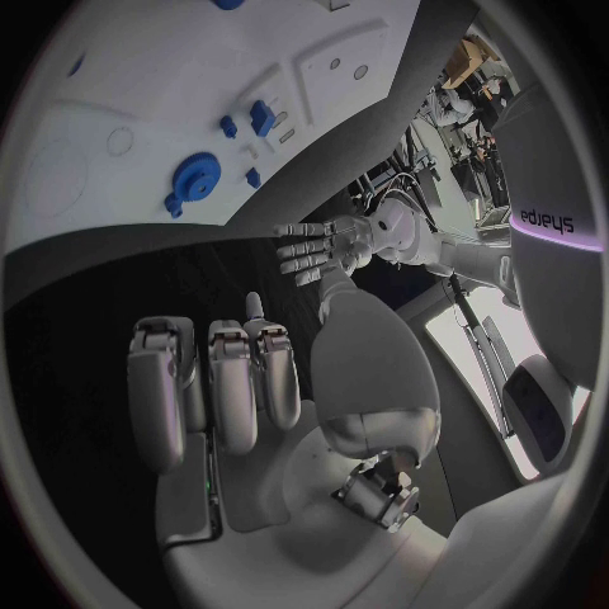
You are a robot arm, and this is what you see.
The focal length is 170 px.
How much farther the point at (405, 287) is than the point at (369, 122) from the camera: 94.4 inches.
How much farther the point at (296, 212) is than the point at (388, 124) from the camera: 11.5 inches.
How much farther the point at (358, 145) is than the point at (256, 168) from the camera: 5.0 inches.
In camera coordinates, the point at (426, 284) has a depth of 96.2 inches.
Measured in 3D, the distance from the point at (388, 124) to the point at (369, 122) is 4.0 inches.
